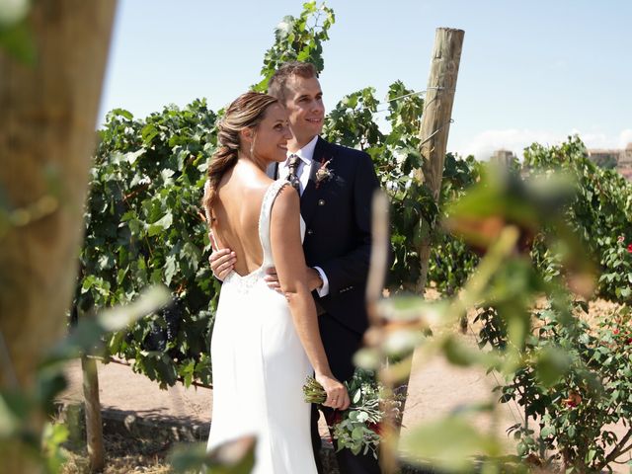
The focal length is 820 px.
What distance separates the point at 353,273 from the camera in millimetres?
3277

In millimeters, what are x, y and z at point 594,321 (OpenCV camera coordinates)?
(3655, 1106, 10797)

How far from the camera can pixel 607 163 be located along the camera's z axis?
1223 cm

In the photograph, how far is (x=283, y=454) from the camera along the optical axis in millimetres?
3131

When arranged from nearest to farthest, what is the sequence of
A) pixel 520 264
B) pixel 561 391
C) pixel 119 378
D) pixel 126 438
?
pixel 520 264
pixel 561 391
pixel 126 438
pixel 119 378

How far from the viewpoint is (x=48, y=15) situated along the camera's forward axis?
0.46 meters

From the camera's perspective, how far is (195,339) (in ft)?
15.2

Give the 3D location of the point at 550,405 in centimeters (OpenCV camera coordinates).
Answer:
(115, 83, 405)

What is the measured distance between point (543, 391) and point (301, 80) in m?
1.88

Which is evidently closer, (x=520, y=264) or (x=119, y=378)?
(x=520, y=264)

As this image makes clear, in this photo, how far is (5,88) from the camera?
46 centimetres

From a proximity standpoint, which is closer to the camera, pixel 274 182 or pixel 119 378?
pixel 274 182

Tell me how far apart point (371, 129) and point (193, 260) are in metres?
1.17

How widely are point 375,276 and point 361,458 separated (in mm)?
3007

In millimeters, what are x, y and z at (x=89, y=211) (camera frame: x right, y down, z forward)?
(-1362, -151, 4953)

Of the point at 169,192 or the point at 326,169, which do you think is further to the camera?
the point at 169,192

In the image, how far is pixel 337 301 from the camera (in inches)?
133

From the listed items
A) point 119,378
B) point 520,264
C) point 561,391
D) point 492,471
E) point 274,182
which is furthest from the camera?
point 119,378

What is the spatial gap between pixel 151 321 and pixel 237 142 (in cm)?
189

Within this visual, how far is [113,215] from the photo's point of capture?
16.4 ft

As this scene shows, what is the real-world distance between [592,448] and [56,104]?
401cm

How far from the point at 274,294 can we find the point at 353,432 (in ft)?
1.95

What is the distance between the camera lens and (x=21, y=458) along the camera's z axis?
509 mm
